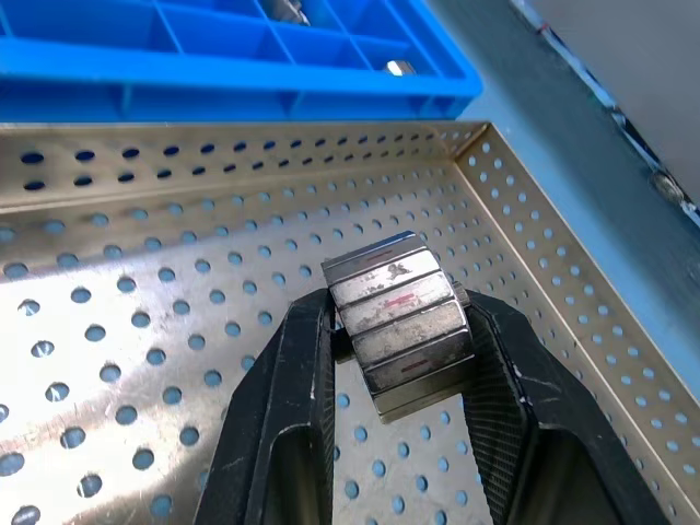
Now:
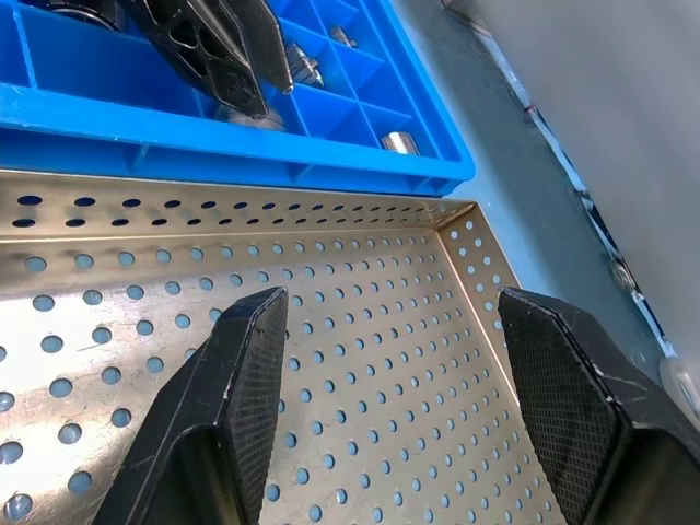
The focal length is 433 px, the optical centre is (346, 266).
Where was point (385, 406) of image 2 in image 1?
hidden
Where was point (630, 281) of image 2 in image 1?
[678, 192]
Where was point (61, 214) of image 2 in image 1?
[67, 173]
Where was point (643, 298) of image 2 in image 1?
[694, 207]
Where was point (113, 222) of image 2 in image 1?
[119, 178]
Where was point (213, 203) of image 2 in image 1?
[212, 147]
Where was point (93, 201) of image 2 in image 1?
[93, 155]
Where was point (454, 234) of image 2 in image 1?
[472, 160]
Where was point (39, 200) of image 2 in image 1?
[42, 158]
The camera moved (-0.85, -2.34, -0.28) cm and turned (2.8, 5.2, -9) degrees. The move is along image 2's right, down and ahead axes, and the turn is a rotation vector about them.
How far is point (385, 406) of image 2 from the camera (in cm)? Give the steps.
Match in image 1: hidden, so can't triangulate
Depth: about 21.7 cm
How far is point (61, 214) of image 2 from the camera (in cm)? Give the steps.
Match in image 1: (67, 173)
Lens distortion: small
Corrected for the turn = (67, 173) rotated by (-2.8, -5.2, 9) degrees = (30, 142)
Parallax in y = 142 - 214 = -72 px
Pixels from centre = 142 - 266 = -124 px
Depth = (focal length * move down - pixels from centre * move ahead) / parallax = (433 * (-2.34) - (-124) * (-0.28)) / (-72) = (-1013.22 - 34.72) / (-72) = -1047.94 / (-72) = 14.6 cm
